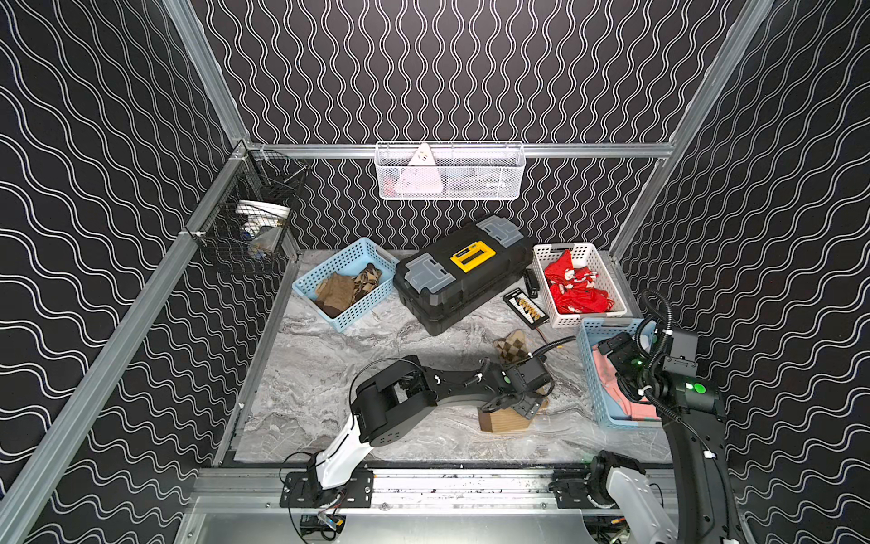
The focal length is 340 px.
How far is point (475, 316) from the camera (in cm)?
105.6
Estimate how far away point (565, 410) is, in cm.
88.0
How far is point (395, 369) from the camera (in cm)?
53.5
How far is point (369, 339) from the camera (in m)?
1.00
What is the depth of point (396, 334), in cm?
101.5
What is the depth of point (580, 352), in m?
0.96
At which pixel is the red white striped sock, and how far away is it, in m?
(575, 299), 1.001 m
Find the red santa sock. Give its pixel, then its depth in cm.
(562, 280), 103.4 cm
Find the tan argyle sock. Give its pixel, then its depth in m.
(368, 279), 1.064 m
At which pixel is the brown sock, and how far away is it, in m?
(334, 293), 1.005 m
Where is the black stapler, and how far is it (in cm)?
(531, 282), 110.2 cm
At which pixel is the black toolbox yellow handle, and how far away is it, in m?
(429, 282), 0.909 m
